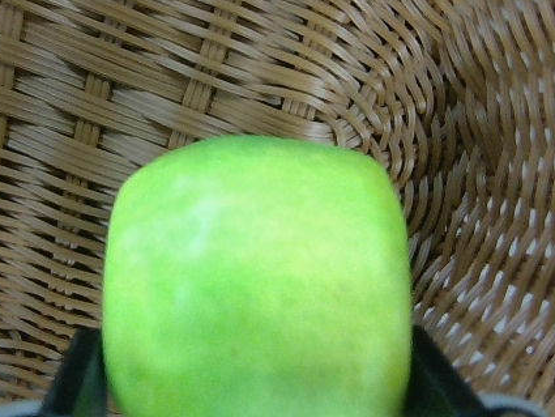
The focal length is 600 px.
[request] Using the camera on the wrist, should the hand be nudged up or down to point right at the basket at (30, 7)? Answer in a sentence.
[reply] The gripper, to aim squarely at the basket, must move in the image up.
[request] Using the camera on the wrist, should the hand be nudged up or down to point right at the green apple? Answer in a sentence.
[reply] The gripper, to aim squarely at the green apple, must move in the image up.
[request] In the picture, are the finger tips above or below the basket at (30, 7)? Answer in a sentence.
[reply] The finger tips appear below the basket at (30, 7) in the picture.
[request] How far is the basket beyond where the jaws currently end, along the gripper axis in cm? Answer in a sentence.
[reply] Moving straight along its axis, the tool tip reaches the level of the basket after 4.5cm.
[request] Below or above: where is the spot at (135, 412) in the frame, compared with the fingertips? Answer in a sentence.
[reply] The spot at (135, 412) appears below the fingertips in the frame.
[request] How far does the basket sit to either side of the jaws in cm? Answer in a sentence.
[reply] The side-to-side move that centers the gripper on the basket is 6.8cm left.
